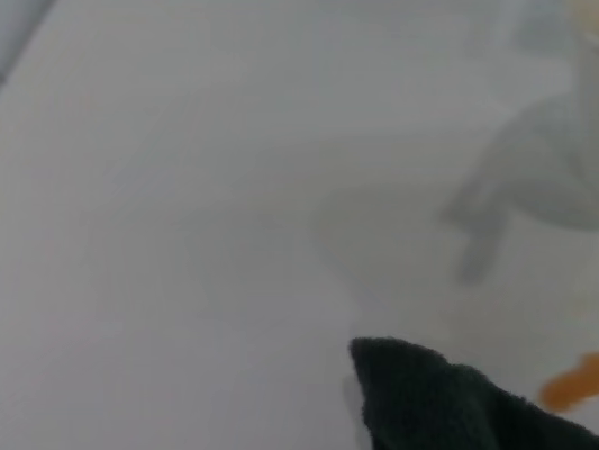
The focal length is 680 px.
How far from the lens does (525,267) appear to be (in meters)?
0.24

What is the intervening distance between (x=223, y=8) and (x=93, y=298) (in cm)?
19.4

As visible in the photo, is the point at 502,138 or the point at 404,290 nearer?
the point at 404,290

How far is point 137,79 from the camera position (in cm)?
37.4

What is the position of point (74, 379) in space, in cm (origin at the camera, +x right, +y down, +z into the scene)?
(-8.5, 5.9, 26.4)

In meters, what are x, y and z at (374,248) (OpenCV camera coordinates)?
(0.029, 0.009, 0.265)

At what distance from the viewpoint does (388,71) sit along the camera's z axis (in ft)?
1.07

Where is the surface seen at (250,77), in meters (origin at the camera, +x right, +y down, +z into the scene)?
(-0.025, -0.076, 0.351)

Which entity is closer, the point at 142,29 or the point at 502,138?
the point at 502,138

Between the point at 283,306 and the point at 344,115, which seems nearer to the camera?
the point at 283,306

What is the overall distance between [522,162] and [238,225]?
0.12 m

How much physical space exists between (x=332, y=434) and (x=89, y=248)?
0.14m

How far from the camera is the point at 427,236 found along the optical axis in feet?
0.86

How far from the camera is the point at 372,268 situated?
0.850 ft

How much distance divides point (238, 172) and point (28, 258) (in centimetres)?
10.1

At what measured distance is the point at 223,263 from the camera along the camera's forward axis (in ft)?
0.92

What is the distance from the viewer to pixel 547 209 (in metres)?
0.26

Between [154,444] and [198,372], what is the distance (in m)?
0.03

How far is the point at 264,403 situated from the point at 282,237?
0.233 ft

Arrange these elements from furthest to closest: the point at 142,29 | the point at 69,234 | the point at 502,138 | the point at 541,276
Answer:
the point at 142,29, the point at 69,234, the point at 502,138, the point at 541,276

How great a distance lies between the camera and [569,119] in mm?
279

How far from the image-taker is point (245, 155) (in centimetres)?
31.6

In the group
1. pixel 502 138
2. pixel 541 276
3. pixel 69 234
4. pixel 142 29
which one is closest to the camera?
pixel 541 276
